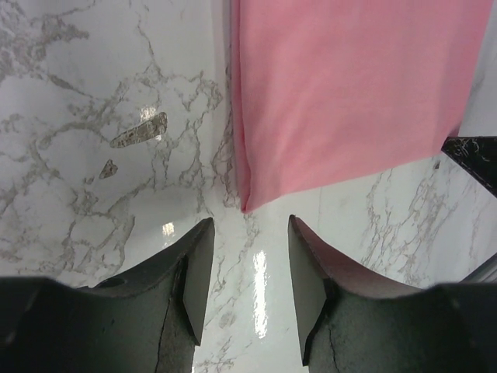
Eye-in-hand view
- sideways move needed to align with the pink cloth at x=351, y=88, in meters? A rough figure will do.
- Around 0.06 meters to the right.
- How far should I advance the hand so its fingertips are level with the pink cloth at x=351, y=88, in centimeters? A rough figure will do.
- 8 centimeters.
